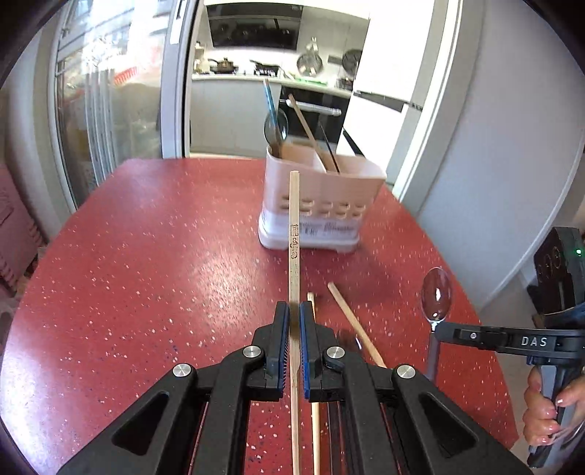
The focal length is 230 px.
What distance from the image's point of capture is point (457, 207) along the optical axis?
559mm

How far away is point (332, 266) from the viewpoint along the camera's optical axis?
0.333 m

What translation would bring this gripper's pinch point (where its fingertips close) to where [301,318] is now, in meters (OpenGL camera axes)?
(0.003, 0.001, 0.022)

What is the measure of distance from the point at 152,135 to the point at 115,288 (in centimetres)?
64.1

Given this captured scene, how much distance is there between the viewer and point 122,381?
5.99 inches

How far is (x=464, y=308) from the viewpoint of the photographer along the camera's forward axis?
0.308 metres

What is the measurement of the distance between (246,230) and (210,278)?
0.111 meters

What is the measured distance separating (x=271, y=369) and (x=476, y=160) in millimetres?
704

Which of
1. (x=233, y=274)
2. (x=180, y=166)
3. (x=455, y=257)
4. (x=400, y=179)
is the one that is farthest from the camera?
(x=455, y=257)

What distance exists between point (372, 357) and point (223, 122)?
2.095 meters

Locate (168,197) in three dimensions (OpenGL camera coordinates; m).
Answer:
(-0.253, 0.104, -0.390)

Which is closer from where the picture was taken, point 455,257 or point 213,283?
point 213,283

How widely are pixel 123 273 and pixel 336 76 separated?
2.439 meters

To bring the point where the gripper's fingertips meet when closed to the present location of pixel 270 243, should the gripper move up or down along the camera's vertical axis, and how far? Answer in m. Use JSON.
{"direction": "up", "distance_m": 0.044}

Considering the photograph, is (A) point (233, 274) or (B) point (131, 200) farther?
(B) point (131, 200)

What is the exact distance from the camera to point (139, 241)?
295 millimetres

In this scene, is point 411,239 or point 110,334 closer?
point 110,334

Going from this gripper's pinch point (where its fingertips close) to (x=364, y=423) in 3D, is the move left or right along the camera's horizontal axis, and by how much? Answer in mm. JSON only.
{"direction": "right", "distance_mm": 19}

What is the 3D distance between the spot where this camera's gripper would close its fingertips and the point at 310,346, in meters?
0.048

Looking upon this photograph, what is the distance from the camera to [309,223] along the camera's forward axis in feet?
1.023

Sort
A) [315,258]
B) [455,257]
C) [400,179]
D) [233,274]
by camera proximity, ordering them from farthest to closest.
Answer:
[455,257], [400,179], [315,258], [233,274]

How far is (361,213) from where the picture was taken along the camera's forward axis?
0.313 meters

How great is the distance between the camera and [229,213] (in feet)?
1.262

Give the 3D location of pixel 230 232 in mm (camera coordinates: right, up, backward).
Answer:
(-103, 27, -348)

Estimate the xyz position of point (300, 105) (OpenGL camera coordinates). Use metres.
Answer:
(0.045, 1.189, -1.594)

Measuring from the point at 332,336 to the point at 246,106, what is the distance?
2045 millimetres

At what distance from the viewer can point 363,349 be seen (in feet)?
0.776
